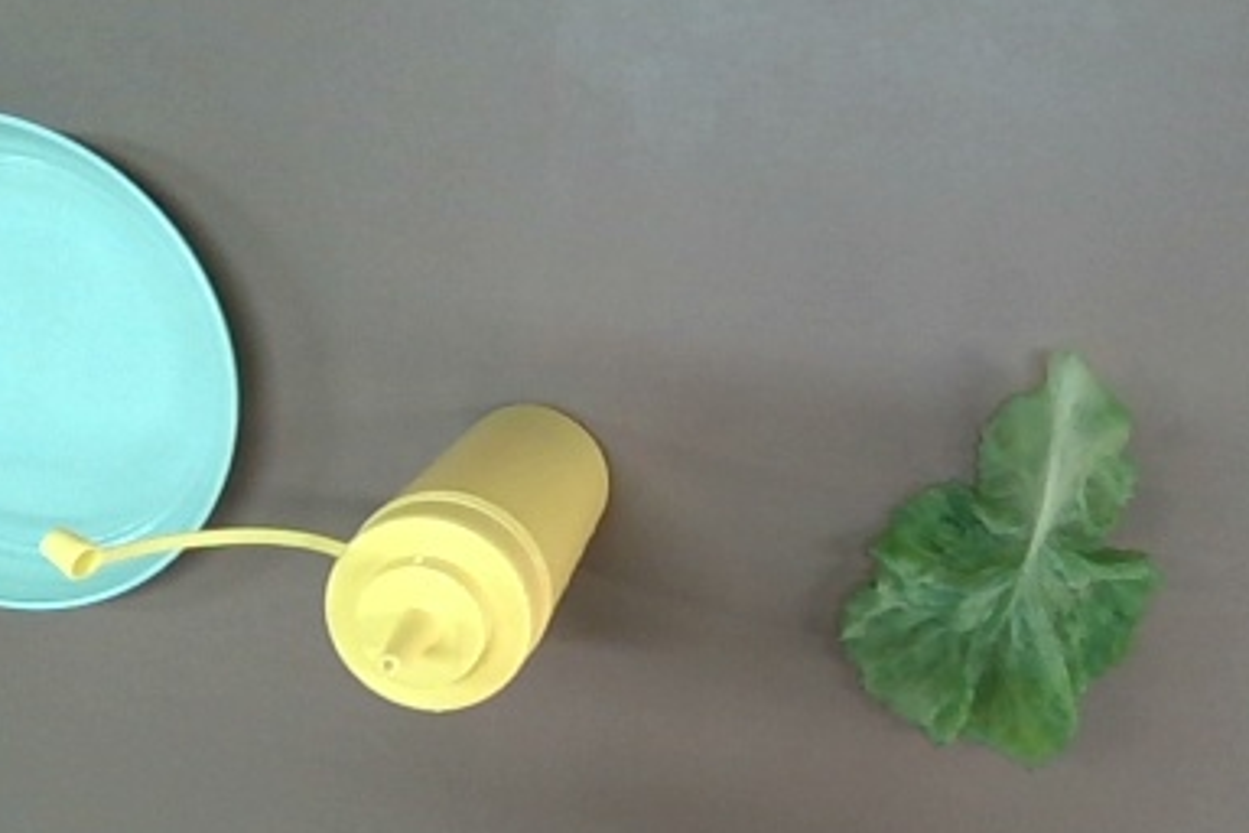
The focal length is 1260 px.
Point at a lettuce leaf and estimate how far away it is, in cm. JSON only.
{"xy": [1000, 606], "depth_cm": 51.3}
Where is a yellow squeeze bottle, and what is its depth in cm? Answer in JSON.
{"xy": [450, 577], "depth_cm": 35.6}
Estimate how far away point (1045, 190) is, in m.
0.478
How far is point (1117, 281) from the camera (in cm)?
48.7
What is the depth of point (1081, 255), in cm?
48.4
